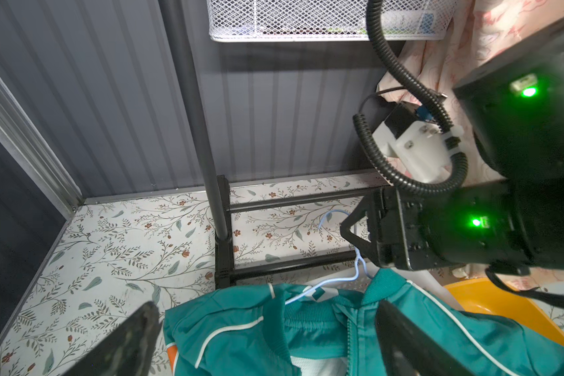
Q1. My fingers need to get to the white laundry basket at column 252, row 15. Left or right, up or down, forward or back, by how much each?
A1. 1.7 cm left; 14.8 cm up; 31.7 cm forward

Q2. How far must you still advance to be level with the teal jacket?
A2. approximately 8.3 cm

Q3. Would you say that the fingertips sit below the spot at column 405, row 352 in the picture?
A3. no

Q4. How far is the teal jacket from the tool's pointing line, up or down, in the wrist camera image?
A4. 14.9 cm down

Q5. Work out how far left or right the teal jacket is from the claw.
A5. 3.1 cm left

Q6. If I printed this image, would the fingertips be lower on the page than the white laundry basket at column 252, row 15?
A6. yes

